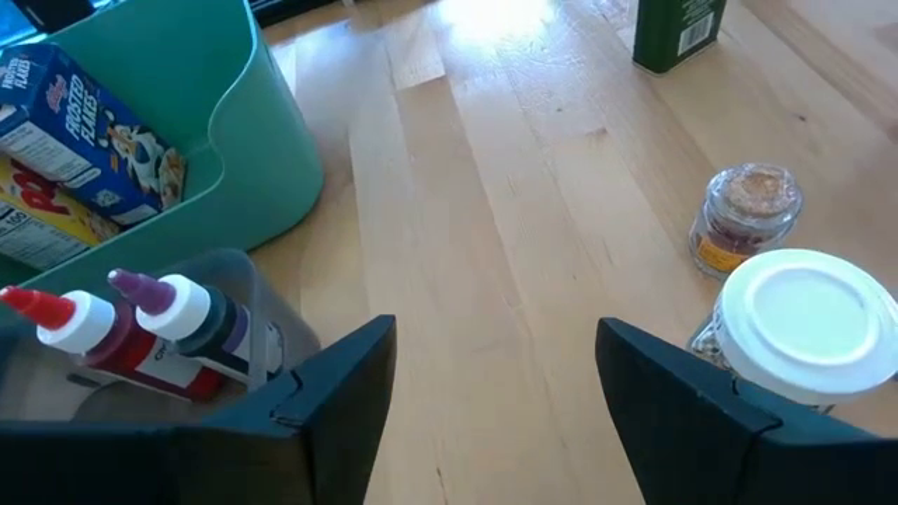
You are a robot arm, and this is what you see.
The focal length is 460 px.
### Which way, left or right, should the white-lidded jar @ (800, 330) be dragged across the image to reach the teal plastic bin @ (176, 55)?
Left

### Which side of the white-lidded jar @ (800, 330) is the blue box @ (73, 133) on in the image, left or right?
Left

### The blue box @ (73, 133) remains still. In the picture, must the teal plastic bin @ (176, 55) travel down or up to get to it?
Down

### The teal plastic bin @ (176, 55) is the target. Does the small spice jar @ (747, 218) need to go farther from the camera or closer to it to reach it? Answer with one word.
Farther

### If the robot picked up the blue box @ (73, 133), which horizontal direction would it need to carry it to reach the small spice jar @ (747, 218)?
Right

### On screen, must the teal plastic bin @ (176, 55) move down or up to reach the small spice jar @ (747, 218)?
Down

